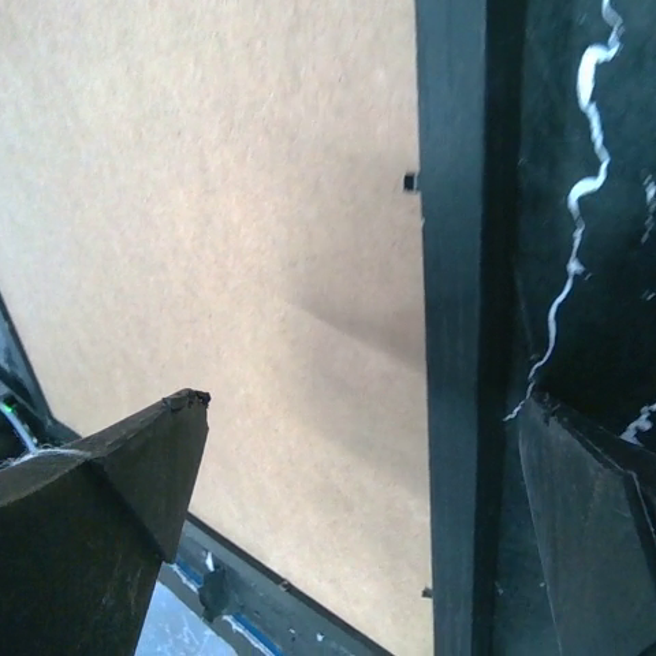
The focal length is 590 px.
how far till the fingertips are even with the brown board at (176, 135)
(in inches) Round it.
3
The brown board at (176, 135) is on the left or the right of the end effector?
left
